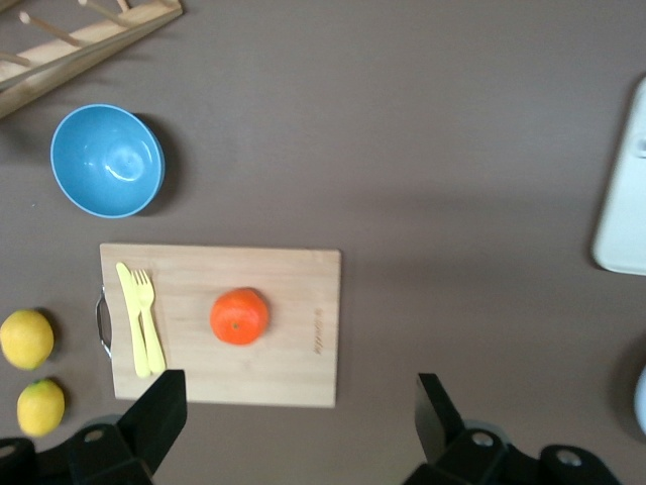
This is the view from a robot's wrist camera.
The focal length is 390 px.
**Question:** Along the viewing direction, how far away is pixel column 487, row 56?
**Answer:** 0.493 metres

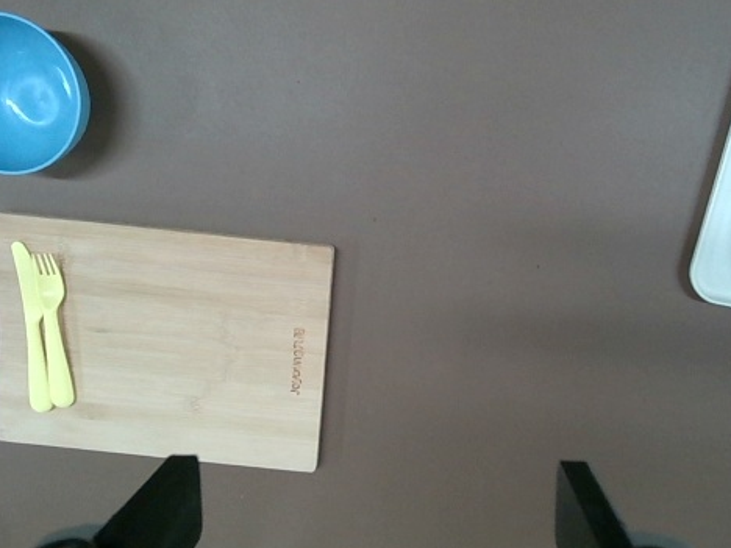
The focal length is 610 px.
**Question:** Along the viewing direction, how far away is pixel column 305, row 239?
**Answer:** 0.602 metres

